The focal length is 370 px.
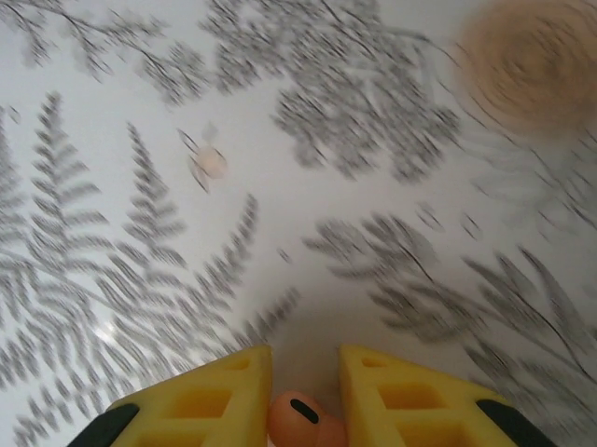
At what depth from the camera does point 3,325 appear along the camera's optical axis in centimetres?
10.9

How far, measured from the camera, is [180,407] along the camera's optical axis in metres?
0.069

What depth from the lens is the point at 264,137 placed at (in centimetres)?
10.2

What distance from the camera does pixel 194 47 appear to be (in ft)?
0.352

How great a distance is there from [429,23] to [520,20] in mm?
23

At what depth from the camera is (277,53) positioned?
4.08 inches

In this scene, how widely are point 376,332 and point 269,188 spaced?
0.048m

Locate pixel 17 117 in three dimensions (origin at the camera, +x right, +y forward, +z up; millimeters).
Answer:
(-90, 114, 33)

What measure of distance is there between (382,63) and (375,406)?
8.5 centimetres

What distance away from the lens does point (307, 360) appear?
97mm

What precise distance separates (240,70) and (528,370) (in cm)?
11.1

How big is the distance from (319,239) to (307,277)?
1.1 centimetres

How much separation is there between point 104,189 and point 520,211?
11.6cm

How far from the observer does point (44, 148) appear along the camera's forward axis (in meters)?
0.112

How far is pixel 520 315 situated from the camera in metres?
0.091

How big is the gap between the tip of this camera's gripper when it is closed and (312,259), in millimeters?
26

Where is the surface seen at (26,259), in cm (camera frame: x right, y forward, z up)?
(-8.4, 11.0, -1.1)

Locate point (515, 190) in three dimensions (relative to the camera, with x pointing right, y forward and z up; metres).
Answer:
(0.055, 0.093, 0.008)

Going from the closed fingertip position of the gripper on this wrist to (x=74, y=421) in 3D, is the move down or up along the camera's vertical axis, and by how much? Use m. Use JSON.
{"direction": "down", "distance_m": 0.022}

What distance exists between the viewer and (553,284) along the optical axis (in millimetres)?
90

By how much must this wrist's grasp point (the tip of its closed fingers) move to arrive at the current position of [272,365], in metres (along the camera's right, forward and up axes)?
(-0.009, 0.003, -0.002)

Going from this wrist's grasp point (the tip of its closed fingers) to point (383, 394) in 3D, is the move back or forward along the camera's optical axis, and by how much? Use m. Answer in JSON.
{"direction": "back", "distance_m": 0.023}

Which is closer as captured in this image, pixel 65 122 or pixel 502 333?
pixel 502 333
